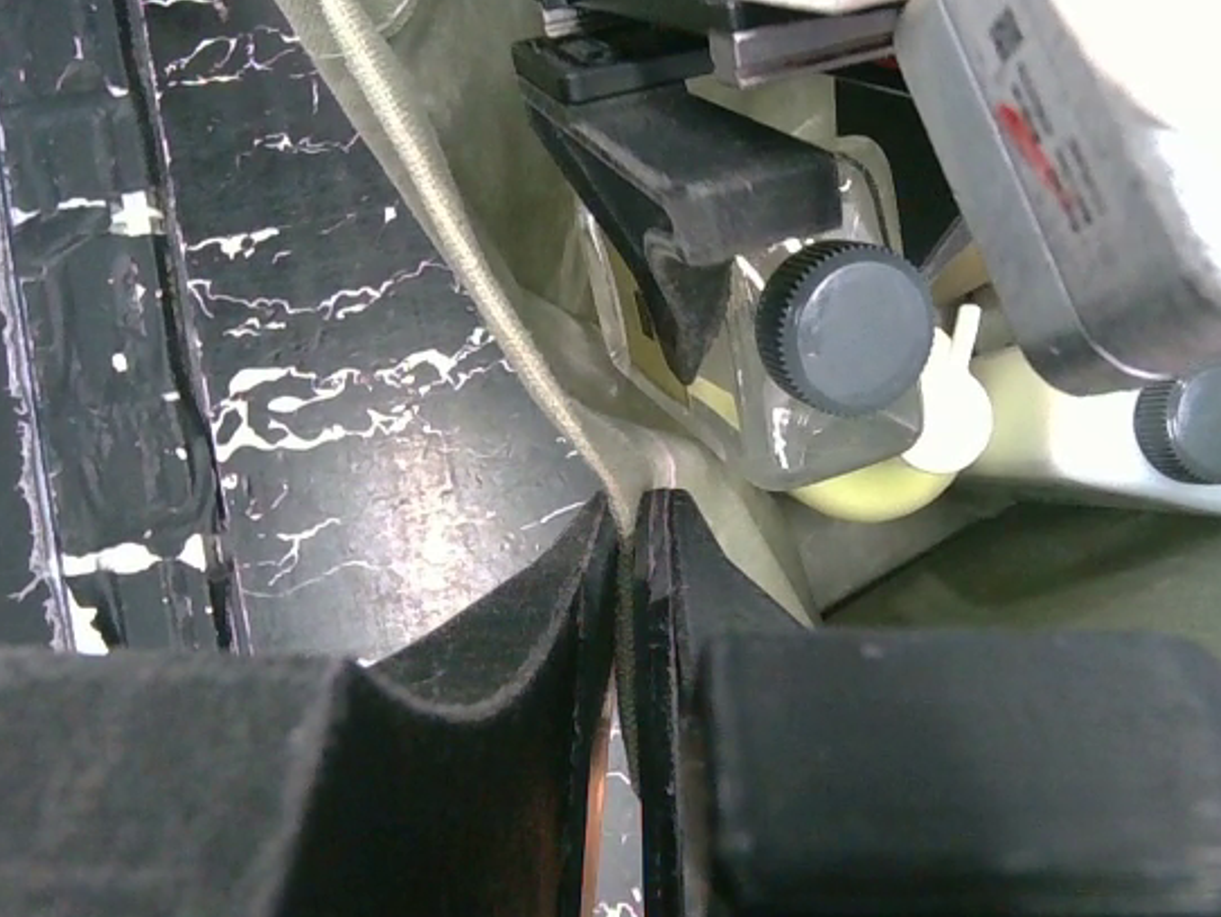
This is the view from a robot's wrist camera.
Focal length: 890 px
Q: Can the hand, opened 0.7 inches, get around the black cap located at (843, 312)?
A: No.
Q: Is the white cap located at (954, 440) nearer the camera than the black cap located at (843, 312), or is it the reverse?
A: Looks like the black cap.
